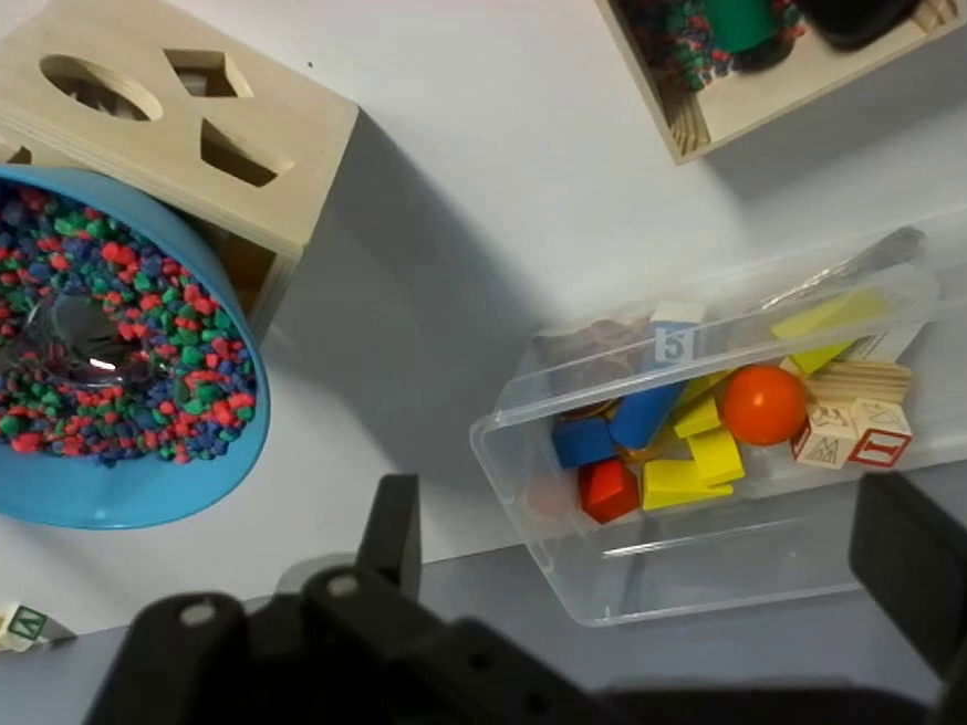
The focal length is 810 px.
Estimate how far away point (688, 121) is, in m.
0.386
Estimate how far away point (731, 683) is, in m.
0.531
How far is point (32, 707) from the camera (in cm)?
78.8
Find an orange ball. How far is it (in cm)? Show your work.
Location: (765, 406)
Endpoints: (718, 405), (808, 405)
Size in the image = 808 − 718 = 90 px
Real size ≈ 5.3 cm
Distance from the camera = focal length × real size / size in the image = 810 × 5.3 / 90 = 47.7 cm
